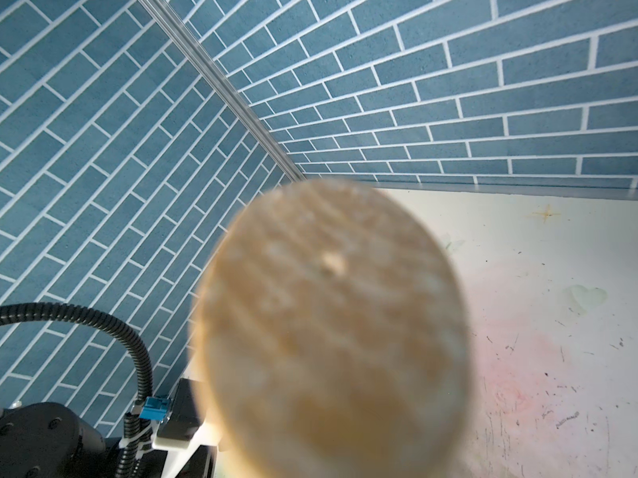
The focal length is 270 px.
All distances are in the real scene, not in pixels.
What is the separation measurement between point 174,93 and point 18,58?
252 millimetres

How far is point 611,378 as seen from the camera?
283mm

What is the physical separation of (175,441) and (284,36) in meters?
0.594

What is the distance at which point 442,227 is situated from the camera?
20.06 inches

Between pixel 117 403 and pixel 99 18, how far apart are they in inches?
32.18

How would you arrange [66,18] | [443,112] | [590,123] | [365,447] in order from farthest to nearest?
1. [66,18]
2. [443,112]
3. [590,123]
4. [365,447]

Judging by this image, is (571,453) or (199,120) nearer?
(571,453)

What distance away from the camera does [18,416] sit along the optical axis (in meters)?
0.180

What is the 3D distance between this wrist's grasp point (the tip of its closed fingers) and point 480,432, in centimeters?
34.9

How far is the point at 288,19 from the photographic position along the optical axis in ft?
1.588

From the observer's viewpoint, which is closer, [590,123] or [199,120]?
[590,123]

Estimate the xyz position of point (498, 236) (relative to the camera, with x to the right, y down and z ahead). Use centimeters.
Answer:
(30.3, -0.4, 44.1)

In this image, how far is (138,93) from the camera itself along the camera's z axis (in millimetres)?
635

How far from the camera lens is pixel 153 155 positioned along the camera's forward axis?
66.9 centimetres

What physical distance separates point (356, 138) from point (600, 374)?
0.549 m

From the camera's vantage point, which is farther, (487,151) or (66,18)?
(66,18)

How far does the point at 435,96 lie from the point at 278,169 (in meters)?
0.557

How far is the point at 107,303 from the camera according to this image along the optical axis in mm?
648

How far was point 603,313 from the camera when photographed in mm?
315

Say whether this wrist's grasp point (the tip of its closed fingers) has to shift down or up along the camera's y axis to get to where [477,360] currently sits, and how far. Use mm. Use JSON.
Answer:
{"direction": "down", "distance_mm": 105}

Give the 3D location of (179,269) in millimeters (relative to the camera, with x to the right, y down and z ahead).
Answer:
(-376, 79, 742)

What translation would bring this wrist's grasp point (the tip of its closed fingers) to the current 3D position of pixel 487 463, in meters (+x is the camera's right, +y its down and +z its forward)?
(0.197, 0.195, 0.210)

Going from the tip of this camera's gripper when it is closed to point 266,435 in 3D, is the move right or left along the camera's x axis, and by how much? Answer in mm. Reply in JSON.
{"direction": "left", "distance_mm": 22}

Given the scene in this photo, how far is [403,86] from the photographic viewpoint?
462 mm

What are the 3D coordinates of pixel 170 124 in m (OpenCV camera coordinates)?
(-0.363, -0.260, 0.682)

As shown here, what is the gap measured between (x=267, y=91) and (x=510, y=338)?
26.99 inches

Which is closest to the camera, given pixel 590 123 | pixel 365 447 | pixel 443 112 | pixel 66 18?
pixel 365 447
